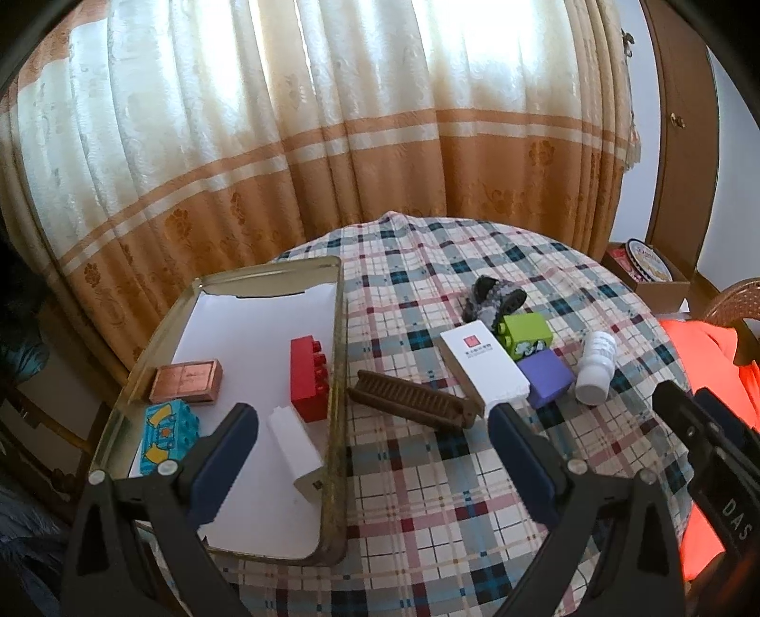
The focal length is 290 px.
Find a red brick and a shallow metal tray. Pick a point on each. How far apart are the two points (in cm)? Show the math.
Red brick: at (309, 375), depth ≈ 20.3 cm
Shallow metal tray: at (335, 361), depth ≈ 19.8 cm
Offset in the image plane ≈ 2.3 cm
Depth offset = 20.3 - 19.8 = 0.5 cm
Distance = sqrt(offset in the image plane^2 + depth offset^2) = sqrt(2.3^2 + 0.5^2) = 2.4 cm
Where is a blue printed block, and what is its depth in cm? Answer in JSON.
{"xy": [164, 437], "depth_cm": 16.3}
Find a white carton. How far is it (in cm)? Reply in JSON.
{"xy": [482, 366], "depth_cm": 20.4}
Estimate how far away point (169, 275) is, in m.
0.673
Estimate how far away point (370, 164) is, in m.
0.526
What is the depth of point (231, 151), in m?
0.503
